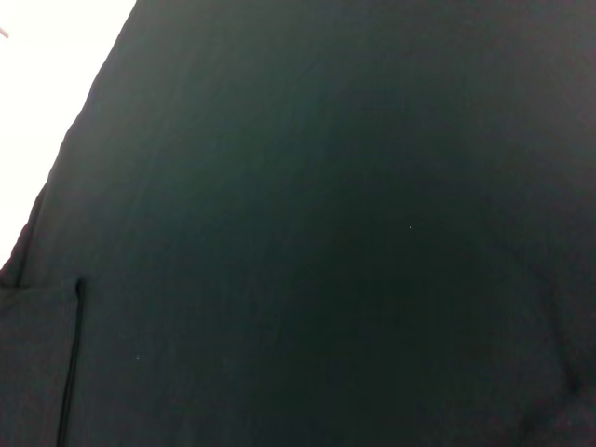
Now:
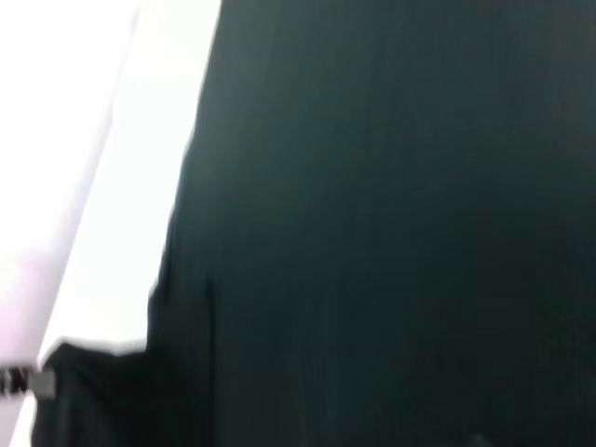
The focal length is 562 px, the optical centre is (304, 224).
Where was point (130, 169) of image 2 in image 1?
out of view
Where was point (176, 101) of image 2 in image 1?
[49, 127]
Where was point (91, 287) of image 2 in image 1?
out of view
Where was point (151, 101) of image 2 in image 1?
[13, 113]
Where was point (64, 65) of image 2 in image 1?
out of view
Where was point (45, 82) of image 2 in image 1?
out of view
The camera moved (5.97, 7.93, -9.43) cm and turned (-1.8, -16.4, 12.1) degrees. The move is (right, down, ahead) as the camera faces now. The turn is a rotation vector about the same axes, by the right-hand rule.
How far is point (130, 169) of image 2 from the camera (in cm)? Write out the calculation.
Match in image 1: out of view, so can't triangulate
Depth ≈ 77.6 cm
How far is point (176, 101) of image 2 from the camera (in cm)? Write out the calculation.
Match in image 1: (49, 127)
Lens distortion: small
Corrected for the turn = (49, 127) rotated by (1.8, 16.4, -12.1) degrees = (208, 153)
Parallax in y = 153 − 101 = 52 px
Pixels from centre = 153 − 224 = -71 px
Depth = (focal length × move down − pixels from centre × move ahead) ÷ parallax = (562 × 7.93 − (-71) × (-9.43)) ÷ 52 = (4456.66 − 669.53) ÷ 52 = 3787.13 ÷ 52 = 72.8 cm
